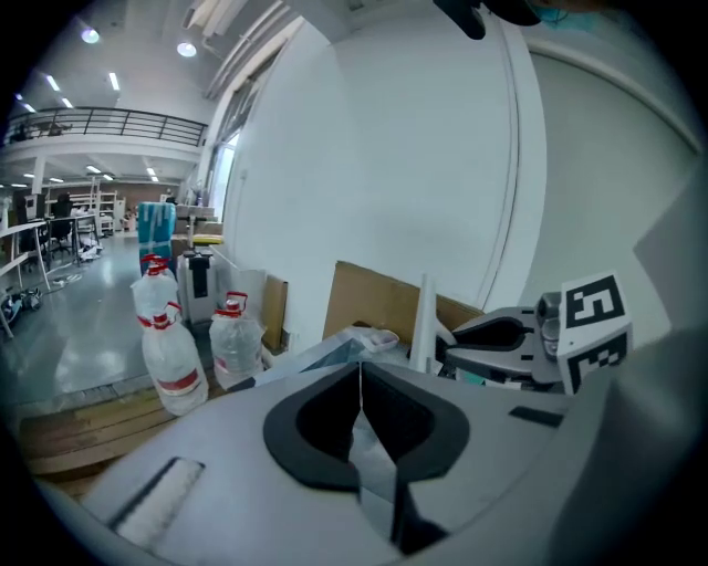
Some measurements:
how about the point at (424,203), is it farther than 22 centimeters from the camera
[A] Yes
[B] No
[A] Yes

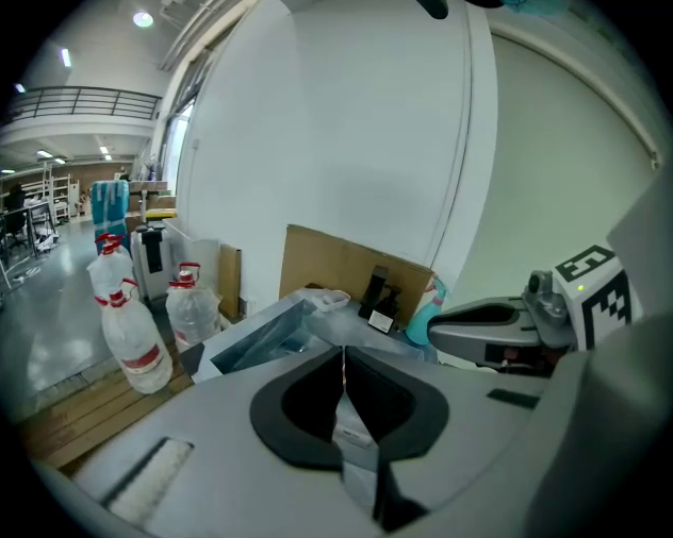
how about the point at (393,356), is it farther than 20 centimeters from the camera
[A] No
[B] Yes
[A] No

